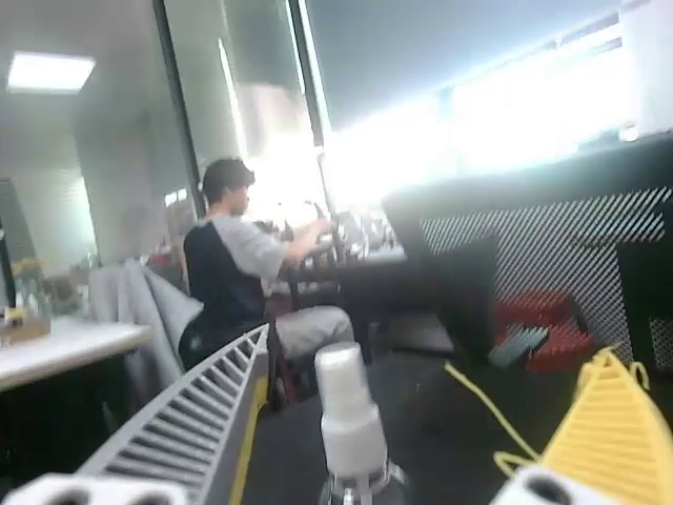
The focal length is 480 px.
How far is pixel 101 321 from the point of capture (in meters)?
1.604

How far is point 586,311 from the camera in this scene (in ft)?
1.392

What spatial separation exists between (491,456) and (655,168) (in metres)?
0.240

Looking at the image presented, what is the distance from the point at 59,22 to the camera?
7.341 feet

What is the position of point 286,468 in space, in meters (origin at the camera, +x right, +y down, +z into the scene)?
(-0.032, 0.191, 0.413)

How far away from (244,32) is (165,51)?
454 mm

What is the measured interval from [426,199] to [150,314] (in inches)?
50.99

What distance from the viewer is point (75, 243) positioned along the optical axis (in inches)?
86.13

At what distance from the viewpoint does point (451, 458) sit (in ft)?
1.257

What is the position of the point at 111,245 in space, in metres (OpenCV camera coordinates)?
(-1.009, -0.004, 2.282)

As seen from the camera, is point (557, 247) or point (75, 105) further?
point (75, 105)

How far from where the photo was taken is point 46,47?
2.206m

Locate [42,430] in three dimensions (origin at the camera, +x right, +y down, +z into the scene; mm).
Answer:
(-777, 509, 1322)

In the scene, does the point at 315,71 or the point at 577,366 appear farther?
the point at 315,71

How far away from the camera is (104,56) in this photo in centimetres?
234.3

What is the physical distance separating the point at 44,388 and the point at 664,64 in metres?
2.187

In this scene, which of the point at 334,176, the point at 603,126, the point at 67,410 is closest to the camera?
the point at 67,410

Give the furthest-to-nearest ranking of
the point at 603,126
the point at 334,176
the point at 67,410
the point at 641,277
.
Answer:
the point at 334,176 > the point at 603,126 > the point at 67,410 > the point at 641,277

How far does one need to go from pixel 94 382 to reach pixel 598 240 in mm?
1394

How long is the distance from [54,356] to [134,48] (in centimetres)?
179.1

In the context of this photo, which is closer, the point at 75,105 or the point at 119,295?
the point at 119,295

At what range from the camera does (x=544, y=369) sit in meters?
0.494

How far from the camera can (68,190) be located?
2215 mm
